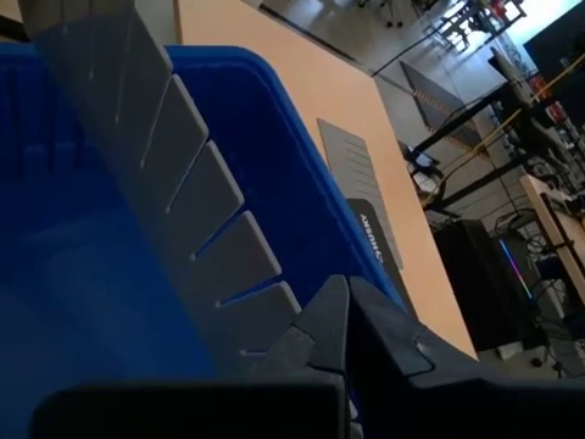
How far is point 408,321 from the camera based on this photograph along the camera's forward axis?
74 millimetres

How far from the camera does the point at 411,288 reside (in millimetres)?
904

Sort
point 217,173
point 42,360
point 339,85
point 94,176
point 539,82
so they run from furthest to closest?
point 539,82 → point 339,85 → point 94,176 → point 42,360 → point 217,173

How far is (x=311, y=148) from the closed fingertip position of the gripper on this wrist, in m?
0.399

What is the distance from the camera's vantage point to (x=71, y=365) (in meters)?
0.434

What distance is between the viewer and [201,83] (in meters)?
0.491

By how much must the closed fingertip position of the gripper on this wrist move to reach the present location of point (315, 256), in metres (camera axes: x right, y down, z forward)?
(0.015, 0.029, 0.408)

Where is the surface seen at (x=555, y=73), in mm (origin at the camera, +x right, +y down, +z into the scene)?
(1369, -760, 1995)

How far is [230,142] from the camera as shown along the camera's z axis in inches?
22.91

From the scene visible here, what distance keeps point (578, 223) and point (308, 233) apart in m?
2.176

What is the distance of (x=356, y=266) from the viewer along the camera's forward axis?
1.532ft

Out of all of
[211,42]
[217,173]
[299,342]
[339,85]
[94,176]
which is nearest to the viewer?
[299,342]

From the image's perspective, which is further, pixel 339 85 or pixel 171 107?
pixel 339 85

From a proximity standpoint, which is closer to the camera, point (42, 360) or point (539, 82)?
point (42, 360)

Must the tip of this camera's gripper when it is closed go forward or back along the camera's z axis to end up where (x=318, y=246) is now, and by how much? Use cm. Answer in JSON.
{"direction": "forward", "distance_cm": 40.1}

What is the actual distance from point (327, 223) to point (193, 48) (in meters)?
0.257

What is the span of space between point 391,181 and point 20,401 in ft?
3.044

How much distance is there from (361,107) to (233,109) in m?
0.718

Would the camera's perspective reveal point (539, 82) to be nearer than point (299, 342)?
No

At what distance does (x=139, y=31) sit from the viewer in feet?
0.669

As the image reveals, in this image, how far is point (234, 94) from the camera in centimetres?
53.7

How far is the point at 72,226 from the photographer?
1.639 ft

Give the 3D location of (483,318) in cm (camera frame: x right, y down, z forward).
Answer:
(87.9, 45.8, 177.9)

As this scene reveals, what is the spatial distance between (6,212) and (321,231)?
0.370m

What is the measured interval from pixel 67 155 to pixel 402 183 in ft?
2.844

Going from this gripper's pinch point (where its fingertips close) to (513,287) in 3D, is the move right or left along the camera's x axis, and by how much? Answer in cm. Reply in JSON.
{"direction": "right", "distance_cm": 108.3}

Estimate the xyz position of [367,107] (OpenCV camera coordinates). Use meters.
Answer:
(0.232, -0.343, 1.215)
